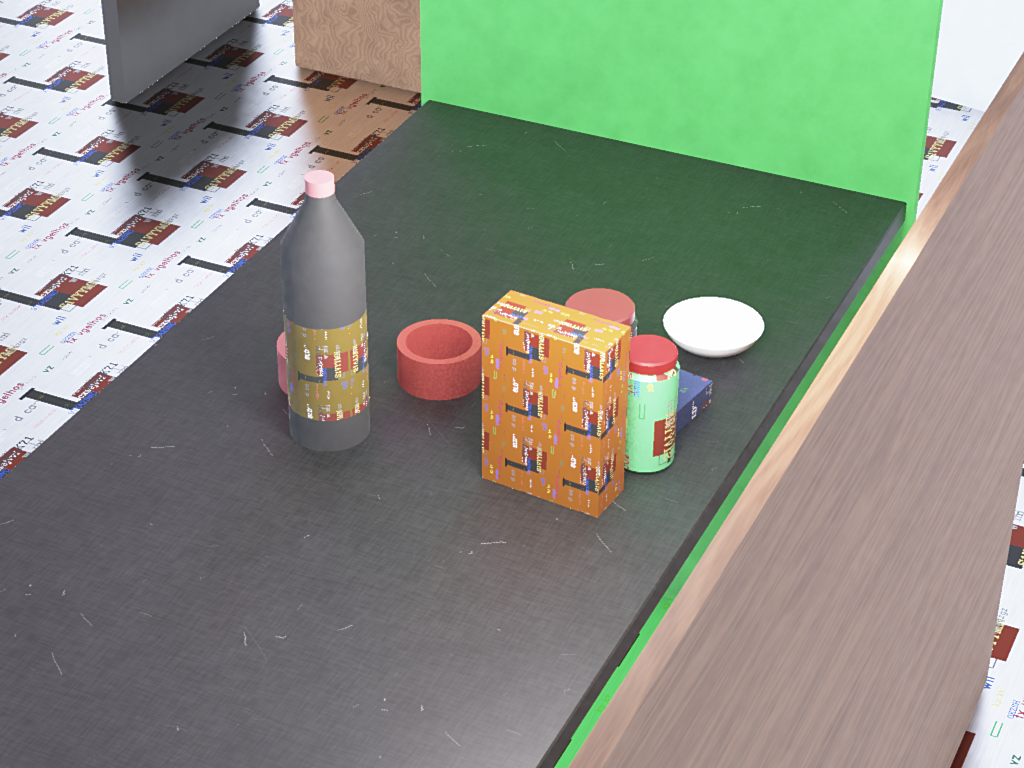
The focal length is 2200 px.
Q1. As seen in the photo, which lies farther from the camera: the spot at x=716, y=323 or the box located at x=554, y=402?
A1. spot at x=716, y=323

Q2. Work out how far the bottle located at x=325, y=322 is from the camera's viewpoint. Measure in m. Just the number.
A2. 2.29

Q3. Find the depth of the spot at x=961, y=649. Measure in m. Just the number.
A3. 2.89

